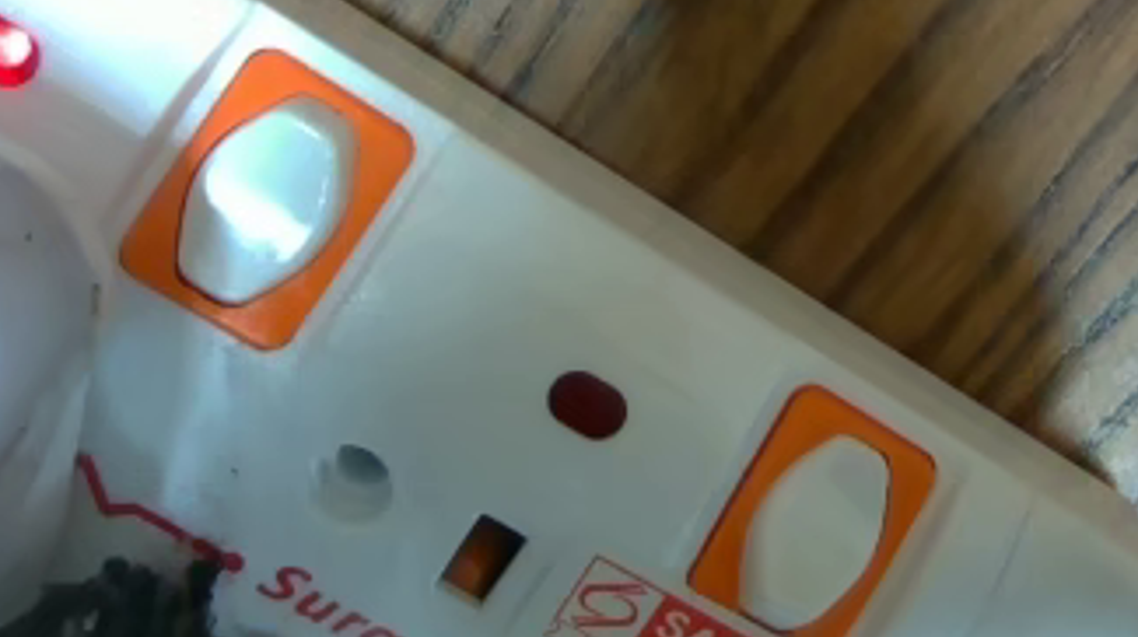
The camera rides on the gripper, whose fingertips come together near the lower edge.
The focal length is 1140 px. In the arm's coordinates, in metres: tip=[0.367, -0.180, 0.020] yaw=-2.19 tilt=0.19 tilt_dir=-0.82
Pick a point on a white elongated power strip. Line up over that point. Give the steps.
White elongated power strip: pixel (688, 589)
Going straight down, the gripper lands at: (738, 583)
Gap right in the image: about -0.004 m
Gap up in the image: about -0.001 m
Image right, in the arm's axes = (cos(yaw), sin(yaw)) = (cos(-2.19), sin(-2.19)) = (-0.580, -0.814)
Image up, in the arm's axes = (-sin(yaw), cos(yaw)) = (0.814, -0.580)
Move = gap right * image right + gap up * image up = -0.004 * (-0.580, -0.814) + (-0.001) * (0.814, -0.580) = (0.002, 0.004) m
New position = tip + move = (0.367, -0.180) + (0.002, 0.004) = (0.369, -0.176) m
Distance to move = sqrt(0.002^2 + 0.004^2) = 0.004 m
Lined up before moving (within 0.02 m)? 0.004 < 0.02, so yes
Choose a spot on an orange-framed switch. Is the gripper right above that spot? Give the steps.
Orange-framed switch: pixel (274, 89)
Going straight down, the gripper lands at: (738, 583)
Gap right in the image: about -0.039 m
Gap up in the image: about 0.044 m
Image right, in the arm's axes = (cos(yaw), sin(yaw)) = (cos(-2.19), sin(-2.19)) = (-0.580, -0.814)
Image up, in the arm's axes = (-sin(yaw), cos(yaw)) = (0.814, -0.580)
Move = gap right * image right + gap up * image up = -0.039 * (-0.580, -0.814) + 0.044 * (0.814, -0.580) = (0.058, 0.006) m
New position = tip + move = (0.367, -0.180) + (0.058, 0.006) = (0.425, -0.174) m
Distance to move = sqrt(0.058^2 + 0.006^2) = 0.058 m
Lined up (within 0.02 m)? 0.058 >= 0.02, so no
